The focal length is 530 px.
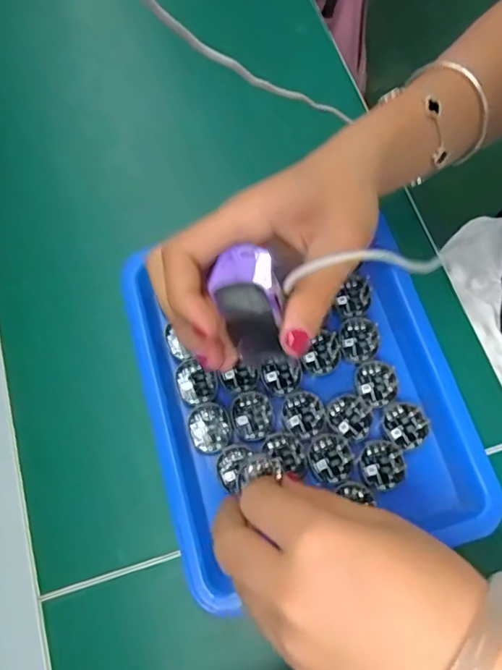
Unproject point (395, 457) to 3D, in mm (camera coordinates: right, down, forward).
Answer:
(83, 71, 309)

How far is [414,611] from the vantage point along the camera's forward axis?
171 mm

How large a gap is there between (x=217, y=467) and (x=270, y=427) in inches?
1.53

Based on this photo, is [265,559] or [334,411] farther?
[334,411]

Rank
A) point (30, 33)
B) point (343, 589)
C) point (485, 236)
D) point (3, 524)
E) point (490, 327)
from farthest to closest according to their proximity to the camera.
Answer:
point (3, 524), point (30, 33), point (485, 236), point (490, 327), point (343, 589)

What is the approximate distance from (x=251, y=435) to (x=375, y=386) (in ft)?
0.27

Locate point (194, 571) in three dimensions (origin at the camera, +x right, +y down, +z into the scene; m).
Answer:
(-0.030, 0.125, 0.282)

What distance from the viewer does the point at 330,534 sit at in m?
0.18

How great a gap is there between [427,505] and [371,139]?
0.20 m

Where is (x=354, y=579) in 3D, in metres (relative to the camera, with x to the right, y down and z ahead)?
(0.034, 0.080, 0.174)

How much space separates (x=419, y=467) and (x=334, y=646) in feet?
0.49

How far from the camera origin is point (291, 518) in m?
0.19

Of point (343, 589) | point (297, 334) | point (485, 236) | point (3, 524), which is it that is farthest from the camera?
point (3, 524)

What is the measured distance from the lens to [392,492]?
0.988 feet

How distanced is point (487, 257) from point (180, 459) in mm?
274

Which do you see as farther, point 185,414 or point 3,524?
point 3,524

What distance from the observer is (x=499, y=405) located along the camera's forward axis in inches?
13.04

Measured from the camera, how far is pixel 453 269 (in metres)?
0.42

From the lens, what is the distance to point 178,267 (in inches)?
8.78

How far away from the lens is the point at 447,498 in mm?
295

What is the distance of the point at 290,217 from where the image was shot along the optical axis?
0.757 feet

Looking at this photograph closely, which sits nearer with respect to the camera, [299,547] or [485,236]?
[299,547]

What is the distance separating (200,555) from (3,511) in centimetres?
107.9
